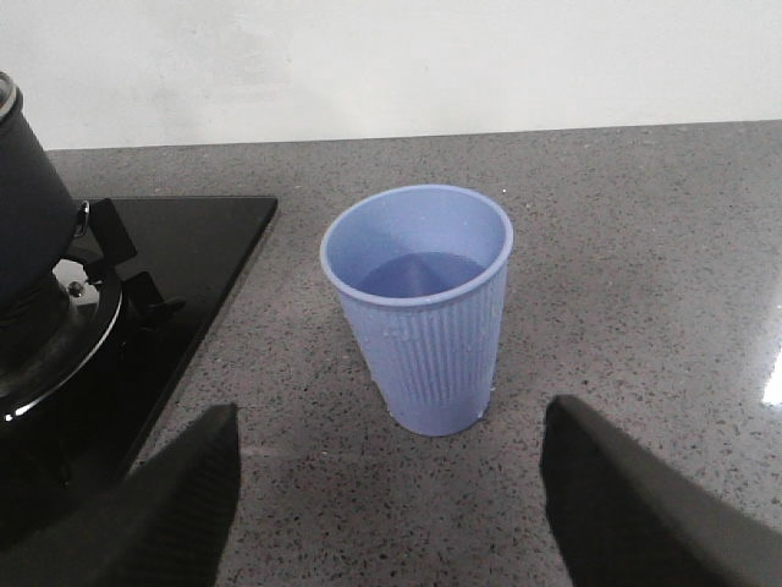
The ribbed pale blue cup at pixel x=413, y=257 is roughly 0.072 m across.
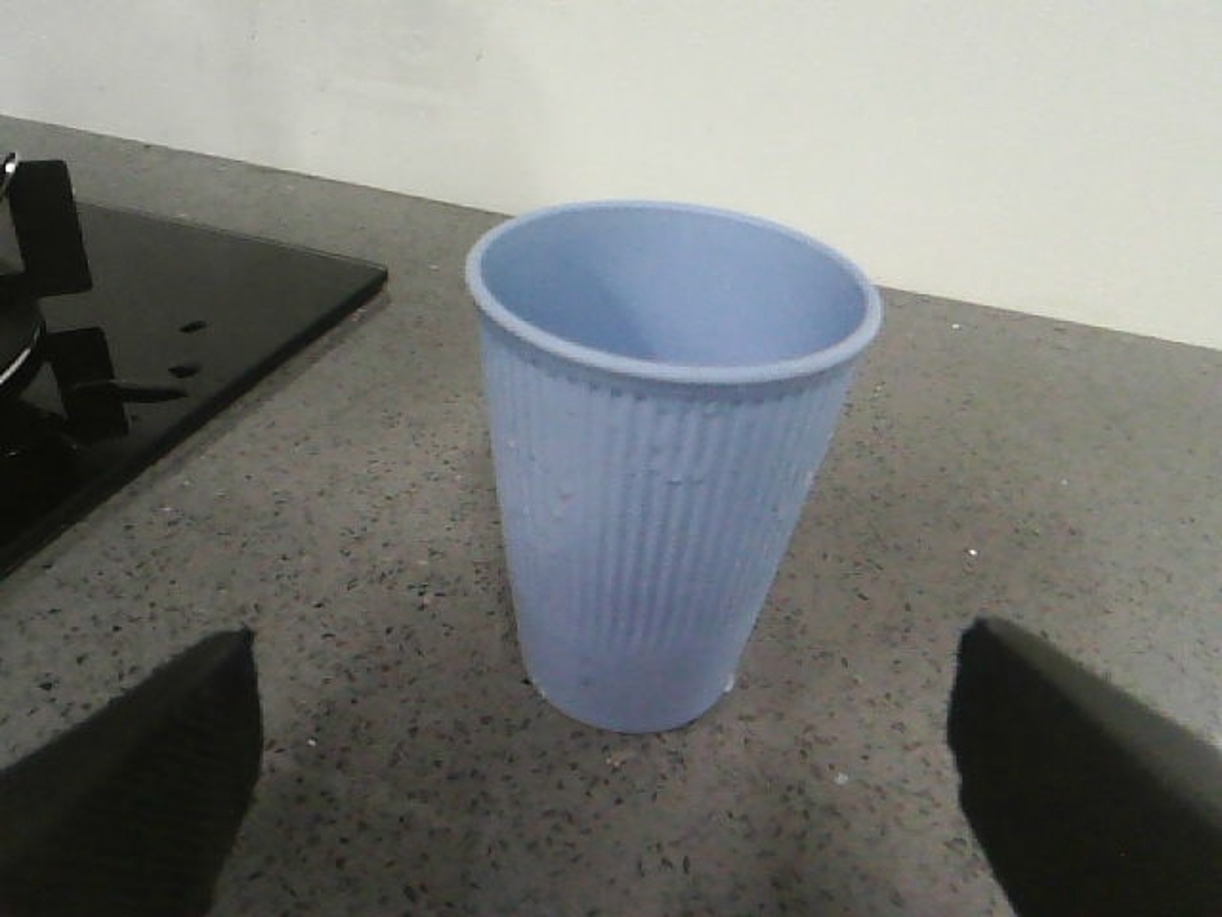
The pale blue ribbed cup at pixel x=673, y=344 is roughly 0.069 m across.
